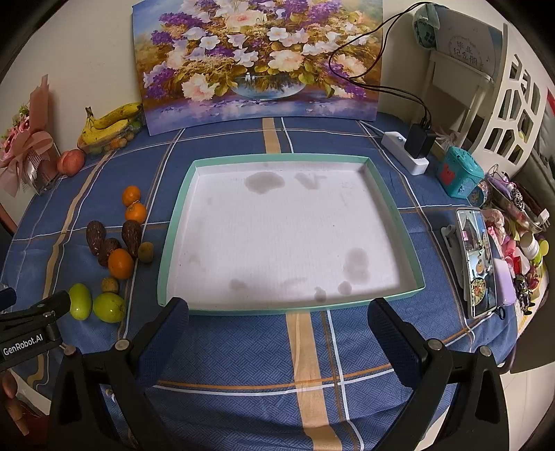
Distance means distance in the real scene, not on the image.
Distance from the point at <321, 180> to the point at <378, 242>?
About 128 mm

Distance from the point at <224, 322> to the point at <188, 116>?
About 447 mm

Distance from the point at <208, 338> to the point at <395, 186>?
About 351 mm

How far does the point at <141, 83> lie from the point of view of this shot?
About 319 mm

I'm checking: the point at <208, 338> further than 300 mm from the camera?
No

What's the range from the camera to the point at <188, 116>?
About 404 mm

